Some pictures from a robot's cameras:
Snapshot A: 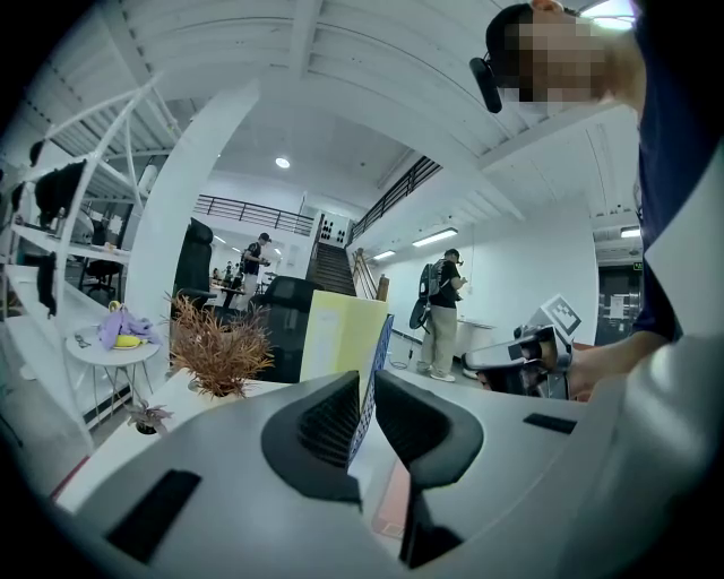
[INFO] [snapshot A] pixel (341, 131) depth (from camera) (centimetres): 384
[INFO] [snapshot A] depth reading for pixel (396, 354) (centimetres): 275
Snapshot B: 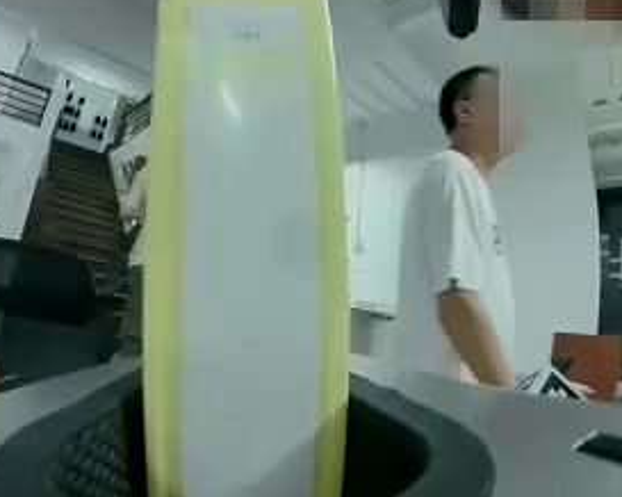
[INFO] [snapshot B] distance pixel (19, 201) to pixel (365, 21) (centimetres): 268
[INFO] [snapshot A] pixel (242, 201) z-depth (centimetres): 489
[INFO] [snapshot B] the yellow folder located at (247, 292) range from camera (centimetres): 8
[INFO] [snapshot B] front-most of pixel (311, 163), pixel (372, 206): pixel (311, 163)
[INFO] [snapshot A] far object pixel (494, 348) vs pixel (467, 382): pixel (467, 382)
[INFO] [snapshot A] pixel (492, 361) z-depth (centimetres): 18
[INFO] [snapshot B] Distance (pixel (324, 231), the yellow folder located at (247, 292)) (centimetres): 2
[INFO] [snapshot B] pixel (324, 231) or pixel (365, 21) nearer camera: pixel (324, 231)
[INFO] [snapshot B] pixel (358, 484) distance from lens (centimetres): 8
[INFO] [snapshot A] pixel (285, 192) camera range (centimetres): 580
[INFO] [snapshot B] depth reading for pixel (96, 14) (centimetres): 445
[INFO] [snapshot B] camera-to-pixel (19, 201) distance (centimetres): 192
